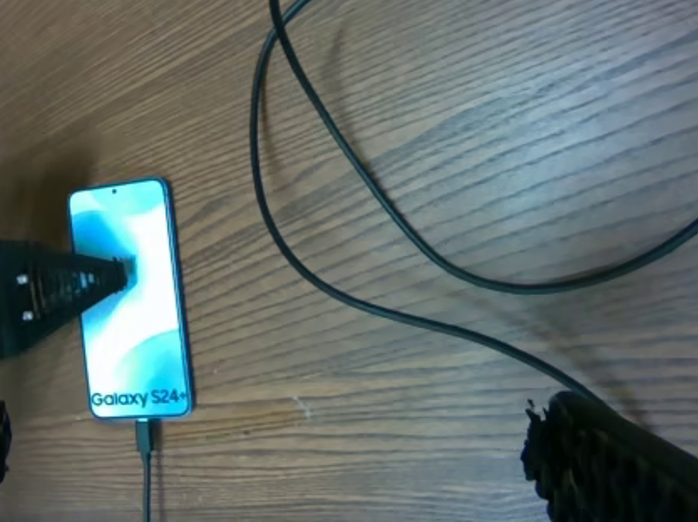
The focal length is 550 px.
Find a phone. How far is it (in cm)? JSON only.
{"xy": [139, 378], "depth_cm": 36.9}
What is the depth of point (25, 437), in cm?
43.9
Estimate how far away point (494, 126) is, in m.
0.272
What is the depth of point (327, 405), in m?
0.316
